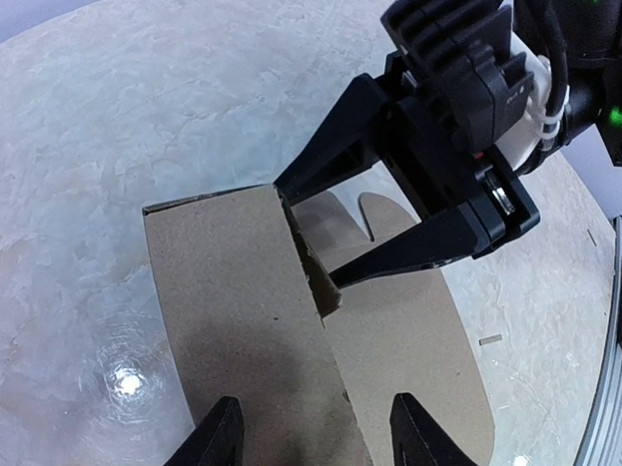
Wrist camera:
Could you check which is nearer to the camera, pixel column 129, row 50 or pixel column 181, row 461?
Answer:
pixel column 181, row 461
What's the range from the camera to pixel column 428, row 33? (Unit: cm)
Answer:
6.2 cm
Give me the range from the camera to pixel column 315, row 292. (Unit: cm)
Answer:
12.5 cm
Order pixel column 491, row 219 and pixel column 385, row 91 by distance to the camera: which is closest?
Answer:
pixel column 491, row 219
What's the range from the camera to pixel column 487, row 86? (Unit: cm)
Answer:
6.3 cm
